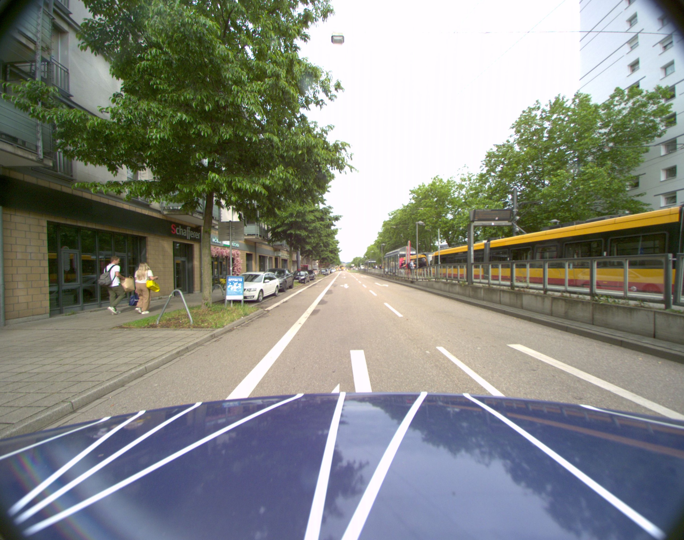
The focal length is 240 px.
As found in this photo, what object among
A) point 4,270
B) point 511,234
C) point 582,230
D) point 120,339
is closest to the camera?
point 120,339

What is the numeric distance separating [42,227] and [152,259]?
13.7 ft

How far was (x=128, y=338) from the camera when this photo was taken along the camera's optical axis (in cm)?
579

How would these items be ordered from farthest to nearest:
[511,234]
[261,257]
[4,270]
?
[511,234]
[261,257]
[4,270]

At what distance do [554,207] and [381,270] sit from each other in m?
20.8

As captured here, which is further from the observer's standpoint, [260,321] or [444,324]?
[260,321]

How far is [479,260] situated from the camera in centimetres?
1989

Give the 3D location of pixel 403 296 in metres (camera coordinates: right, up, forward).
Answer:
(3.32, -1.31, 13.33)

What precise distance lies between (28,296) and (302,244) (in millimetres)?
17140

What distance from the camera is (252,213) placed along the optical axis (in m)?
8.89

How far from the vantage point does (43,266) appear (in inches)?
282

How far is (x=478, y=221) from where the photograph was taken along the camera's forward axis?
10.1 m

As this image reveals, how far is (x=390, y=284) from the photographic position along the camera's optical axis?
2234cm

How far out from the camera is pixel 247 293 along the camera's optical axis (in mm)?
11146

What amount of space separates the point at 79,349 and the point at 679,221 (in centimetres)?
1728

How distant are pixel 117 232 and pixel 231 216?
34.0 ft

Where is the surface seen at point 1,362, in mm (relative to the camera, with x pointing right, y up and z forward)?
(-6156, -1613, 4331)

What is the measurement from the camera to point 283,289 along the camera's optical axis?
1628cm

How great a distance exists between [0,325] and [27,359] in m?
3.39

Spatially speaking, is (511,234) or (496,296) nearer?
(496,296)

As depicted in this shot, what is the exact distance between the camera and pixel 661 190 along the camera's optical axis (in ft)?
85.3

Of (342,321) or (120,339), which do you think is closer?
(120,339)

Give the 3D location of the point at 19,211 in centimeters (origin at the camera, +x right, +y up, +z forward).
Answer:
(-883, 165, 654)
